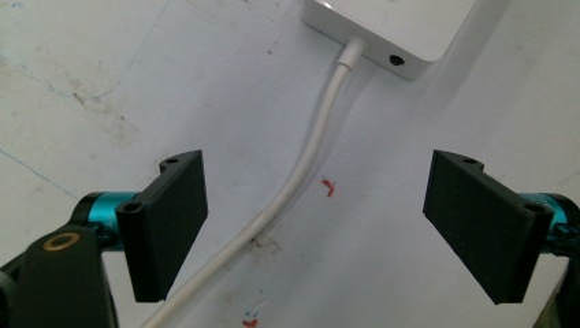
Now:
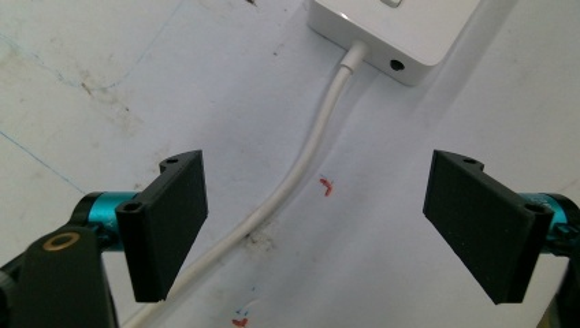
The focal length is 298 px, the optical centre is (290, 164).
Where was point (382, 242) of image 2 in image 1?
[386, 240]
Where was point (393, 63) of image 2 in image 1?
[392, 58]
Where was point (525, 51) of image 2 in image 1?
[530, 36]
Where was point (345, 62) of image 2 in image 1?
[343, 59]
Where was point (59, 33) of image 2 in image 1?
[44, 41]
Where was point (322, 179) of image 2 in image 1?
[324, 180]
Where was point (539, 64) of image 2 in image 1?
[545, 50]
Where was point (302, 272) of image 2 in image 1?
[308, 273]
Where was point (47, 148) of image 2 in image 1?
[45, 161]
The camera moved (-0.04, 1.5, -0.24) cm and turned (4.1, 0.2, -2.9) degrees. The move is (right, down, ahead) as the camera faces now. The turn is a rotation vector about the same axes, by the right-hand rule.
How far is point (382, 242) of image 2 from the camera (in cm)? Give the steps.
Same point in image 1: (386, 240)
Lens distortion: small
Corrected for the turn = (386, 240) rotated by (-4.1, -0.2, 2.9) degrees = (382, 268)
Disparity in y = 268 - 242 = 26 px
Pixels from centre = 268 - 164 = 104 px
Depth = (focal length * move down - pixels from centre * move ahead) / disparity = (298 * 1.5 - 104 * (-0.24)) / 26 = (447 - (-24.96)) / 26 = 471.96 / 26 = 18.2 cm
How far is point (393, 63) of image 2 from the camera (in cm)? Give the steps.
Same point in image 1: (392, 58)
Lens distortion: small
Corrected for the turn = (392, 58) rotated by (-4.1, -0.2, 2.9) degrees = (393, 87)
Disparity in y = 87 - 63 = 24 px
Pixels from centre = 87 - 164 = -77 px
Depth = (focal length * move down - pixels from centre * move ahead) / disparity = (298 * 1.5 - (-77) * (-0.24)) / 24 = (447 - 18.48) / 24 = 428.52 / 24 = 17.9 cm
